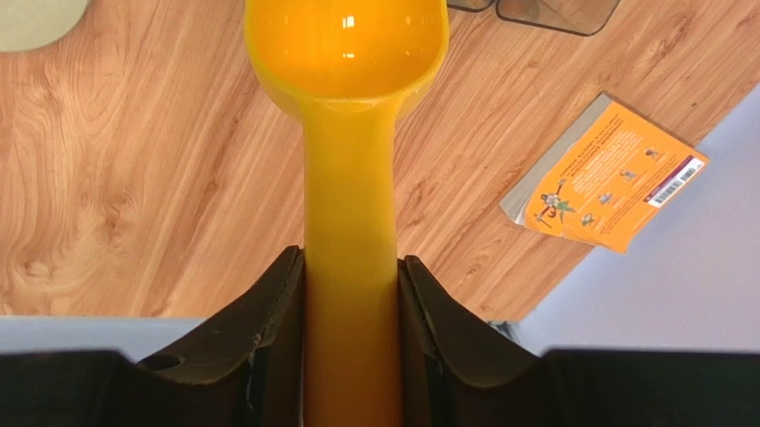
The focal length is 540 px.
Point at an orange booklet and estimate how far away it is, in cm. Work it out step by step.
Location: (612, 172)
Opposite edges: (555, 235), (656, 126)
Size in pixels = sqrt((656 - 555)^2 + (235 - 126)^2) = 149 px
Real size ≈ 12.9 cm
Distance = focal length * real size / size in pixels = 540 * 12.9 / 149 = 46.8 cm
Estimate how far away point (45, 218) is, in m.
0.338
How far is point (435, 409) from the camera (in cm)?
6.7
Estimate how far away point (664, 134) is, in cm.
47.3
